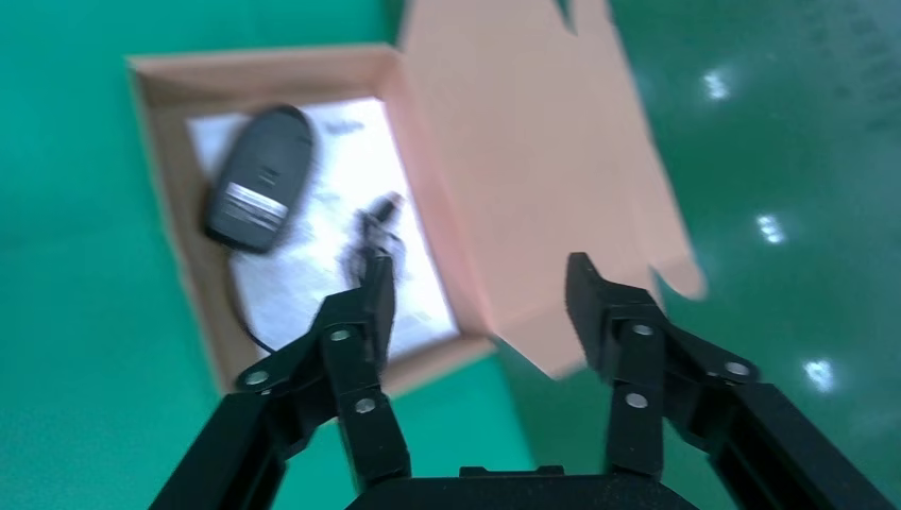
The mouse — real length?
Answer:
4.4 inches
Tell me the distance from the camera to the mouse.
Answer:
12.7 inches
